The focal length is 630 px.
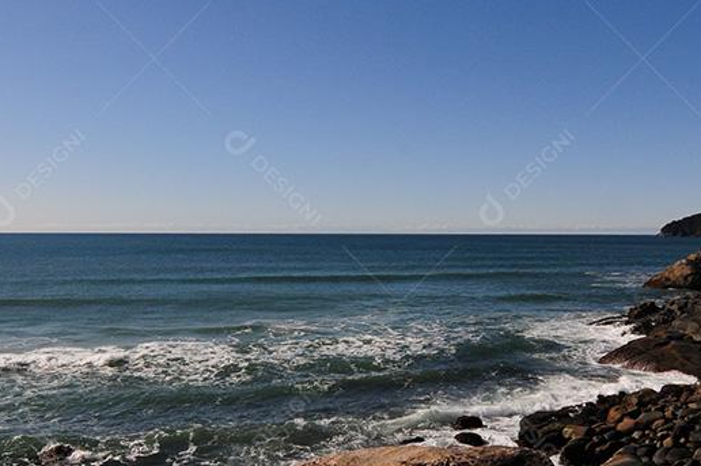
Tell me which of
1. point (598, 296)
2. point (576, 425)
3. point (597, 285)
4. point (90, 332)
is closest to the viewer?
point (576, 425)

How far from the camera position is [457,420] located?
2301 cm

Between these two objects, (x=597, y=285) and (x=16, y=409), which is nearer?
(x=16, y=409)

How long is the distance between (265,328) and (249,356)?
30.7 ft

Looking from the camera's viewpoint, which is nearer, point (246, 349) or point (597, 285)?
point (246, 349)

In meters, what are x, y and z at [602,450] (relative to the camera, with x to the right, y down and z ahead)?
(8.21, 7.12, 19.26)

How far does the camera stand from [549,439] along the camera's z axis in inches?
814

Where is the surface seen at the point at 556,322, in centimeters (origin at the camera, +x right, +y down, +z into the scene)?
(1560, 695, 4599)

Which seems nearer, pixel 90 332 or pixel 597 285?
pixel 90 332

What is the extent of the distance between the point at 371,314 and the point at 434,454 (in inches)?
1492

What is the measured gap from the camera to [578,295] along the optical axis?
211ft

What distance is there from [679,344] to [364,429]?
63.5 feet

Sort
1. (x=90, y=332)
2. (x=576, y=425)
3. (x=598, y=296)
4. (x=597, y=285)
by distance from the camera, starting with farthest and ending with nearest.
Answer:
(x=597, y=285) > (x=598, y=296) > (x=90, y=332) > (x=576, y=425)

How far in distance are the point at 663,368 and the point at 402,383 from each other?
1308 centimetres

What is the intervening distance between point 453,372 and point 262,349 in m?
11.8

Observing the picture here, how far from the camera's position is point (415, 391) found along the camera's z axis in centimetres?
2747

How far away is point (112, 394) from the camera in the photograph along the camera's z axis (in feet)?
91.9

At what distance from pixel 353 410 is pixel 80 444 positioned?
9.94 metres

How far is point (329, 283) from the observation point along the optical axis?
7437cm

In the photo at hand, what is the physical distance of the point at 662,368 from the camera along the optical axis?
29.6 meters

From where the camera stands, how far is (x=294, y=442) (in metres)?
21.6

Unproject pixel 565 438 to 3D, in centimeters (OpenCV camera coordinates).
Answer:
(744, 712, 2054)

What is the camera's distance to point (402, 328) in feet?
142
